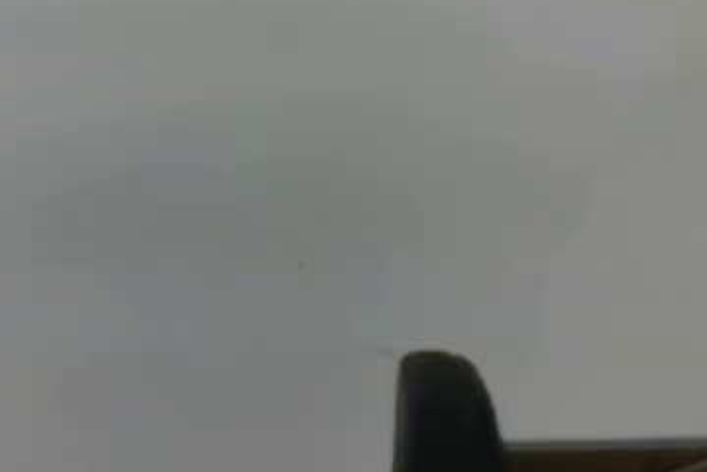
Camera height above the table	468 mm
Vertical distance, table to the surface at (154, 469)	0 mm
